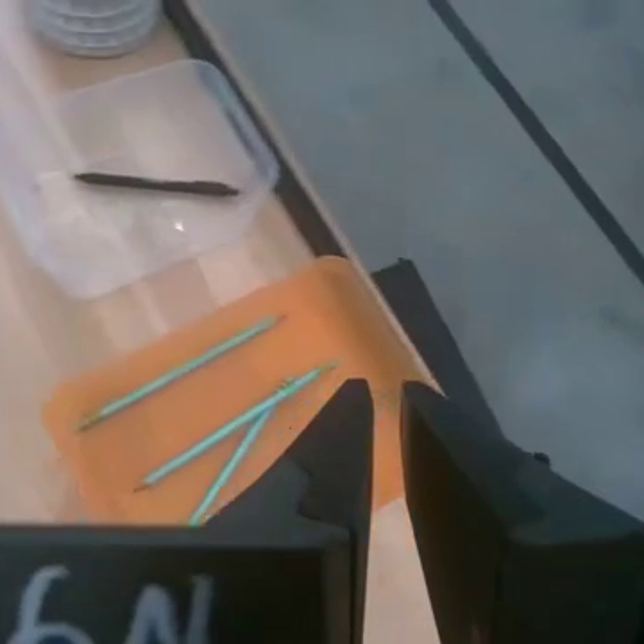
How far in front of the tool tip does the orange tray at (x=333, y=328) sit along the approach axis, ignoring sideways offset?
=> approximately 14.8 inches
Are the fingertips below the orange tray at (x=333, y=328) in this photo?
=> yes
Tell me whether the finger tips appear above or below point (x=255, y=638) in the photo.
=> above
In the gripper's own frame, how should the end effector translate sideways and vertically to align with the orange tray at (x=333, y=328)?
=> right by 0.1 inches; down by 5.1 inches
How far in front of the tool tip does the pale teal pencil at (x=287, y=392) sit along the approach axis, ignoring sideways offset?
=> approximately 13.0 inches
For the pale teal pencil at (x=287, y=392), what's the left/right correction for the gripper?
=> left by 1.4 inches
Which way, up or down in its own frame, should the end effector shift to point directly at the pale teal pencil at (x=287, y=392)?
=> down
